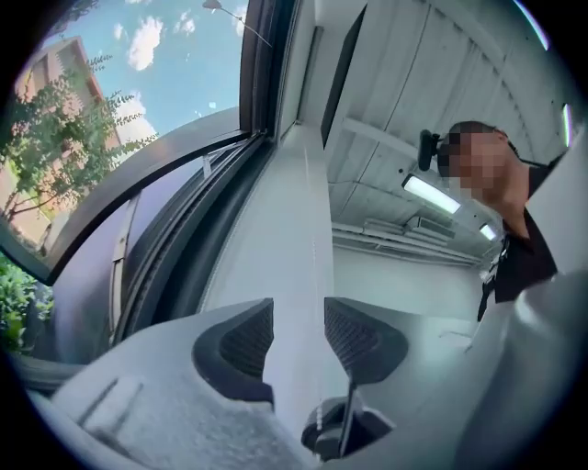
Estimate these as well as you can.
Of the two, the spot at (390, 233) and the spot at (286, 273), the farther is the spot at (390, 233).
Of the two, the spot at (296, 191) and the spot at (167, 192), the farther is the spot at (296, 191).
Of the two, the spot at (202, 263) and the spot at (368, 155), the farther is the spot at (368, 155).
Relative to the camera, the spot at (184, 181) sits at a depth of 292 mm.
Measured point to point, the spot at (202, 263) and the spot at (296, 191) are 298 mm apart.
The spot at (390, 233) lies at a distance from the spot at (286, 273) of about 2151 mm.
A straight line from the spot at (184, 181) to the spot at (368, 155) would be 1626 mm long.
